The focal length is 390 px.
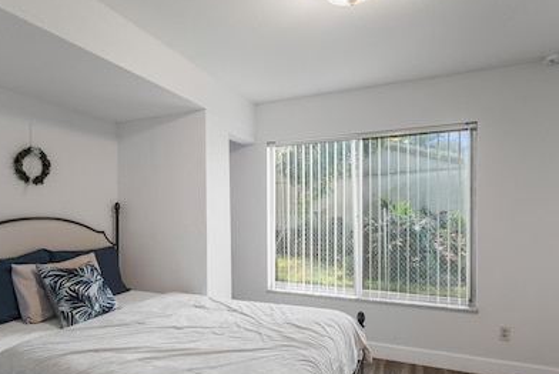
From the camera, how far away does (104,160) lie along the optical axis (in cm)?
345

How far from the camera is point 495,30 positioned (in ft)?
9.31

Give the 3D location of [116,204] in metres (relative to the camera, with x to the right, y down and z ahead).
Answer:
(-1.56, 0.17, 3.52)

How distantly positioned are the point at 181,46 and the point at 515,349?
354cm

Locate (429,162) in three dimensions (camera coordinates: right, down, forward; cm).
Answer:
(131, -20, 370)

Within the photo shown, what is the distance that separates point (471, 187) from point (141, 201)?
115 inches

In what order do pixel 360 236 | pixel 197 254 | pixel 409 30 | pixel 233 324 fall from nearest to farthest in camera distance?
pixel 233 324, pixel 409 30, pixel 197 254, pixel 360 236

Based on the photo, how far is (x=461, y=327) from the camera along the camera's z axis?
11.4 ft

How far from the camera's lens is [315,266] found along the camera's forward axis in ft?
13.3

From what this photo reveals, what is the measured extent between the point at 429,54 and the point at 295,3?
1.33 meters

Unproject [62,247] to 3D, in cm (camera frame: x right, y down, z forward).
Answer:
(-174, 48, 286)

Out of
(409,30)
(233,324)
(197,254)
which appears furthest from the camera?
(197,254)

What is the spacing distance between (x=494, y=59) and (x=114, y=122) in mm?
3240

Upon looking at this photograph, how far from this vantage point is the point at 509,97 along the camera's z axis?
3.49 meters

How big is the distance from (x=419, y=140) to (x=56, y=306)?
3.26 m

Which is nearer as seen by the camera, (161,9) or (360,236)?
(161,9)

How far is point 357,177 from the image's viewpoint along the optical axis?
3.91m

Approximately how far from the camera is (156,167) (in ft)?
11.3

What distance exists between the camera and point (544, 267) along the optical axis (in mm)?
3344

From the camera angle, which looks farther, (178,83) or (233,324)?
(178,83)

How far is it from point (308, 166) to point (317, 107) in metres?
0.59

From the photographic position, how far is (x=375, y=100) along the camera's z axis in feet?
12.7

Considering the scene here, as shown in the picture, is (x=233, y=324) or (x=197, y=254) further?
(x=197, y=254)
